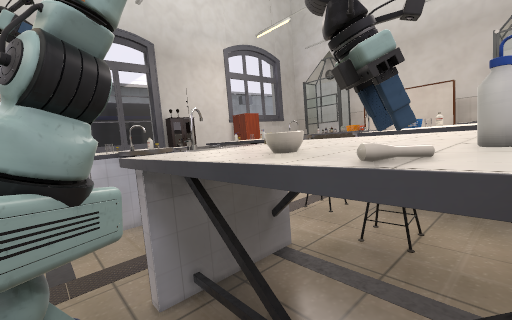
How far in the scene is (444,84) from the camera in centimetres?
543.0

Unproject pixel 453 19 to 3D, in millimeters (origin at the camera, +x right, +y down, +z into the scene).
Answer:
(4424, -3147, 5608)

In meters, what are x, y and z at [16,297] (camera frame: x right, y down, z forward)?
(-0.294, 0.169, 0.307)

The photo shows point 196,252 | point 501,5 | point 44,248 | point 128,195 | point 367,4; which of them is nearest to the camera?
point 44,248

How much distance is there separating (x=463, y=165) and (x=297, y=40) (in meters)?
9.522

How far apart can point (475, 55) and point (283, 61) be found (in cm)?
511.3

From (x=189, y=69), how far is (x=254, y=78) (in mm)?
2236

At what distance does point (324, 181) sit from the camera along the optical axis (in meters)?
0.389

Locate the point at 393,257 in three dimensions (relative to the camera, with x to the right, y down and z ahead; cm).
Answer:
(94.0, 66.7, 171.2)

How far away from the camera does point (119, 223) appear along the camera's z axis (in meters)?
0.443

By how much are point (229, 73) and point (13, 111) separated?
7.224 metres

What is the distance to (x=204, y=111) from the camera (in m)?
6.625

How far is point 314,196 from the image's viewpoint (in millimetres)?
3496

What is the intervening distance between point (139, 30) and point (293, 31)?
539.0cm

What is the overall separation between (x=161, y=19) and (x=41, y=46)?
6649mm

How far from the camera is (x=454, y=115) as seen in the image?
5358 mm

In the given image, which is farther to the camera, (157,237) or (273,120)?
(273,120)

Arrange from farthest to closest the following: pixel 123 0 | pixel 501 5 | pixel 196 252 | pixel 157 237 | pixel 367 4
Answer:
pixel 367 4 → pixel 501 5 → pixel 196 252 → pixel 157 237 → pixel 123 0

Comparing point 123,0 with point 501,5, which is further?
point 501,5

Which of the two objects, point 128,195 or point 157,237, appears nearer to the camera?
point 157,237

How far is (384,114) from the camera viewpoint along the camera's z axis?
40.9 cm

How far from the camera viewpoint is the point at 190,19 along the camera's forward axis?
20.742 feet

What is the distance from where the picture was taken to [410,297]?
4.264 ft
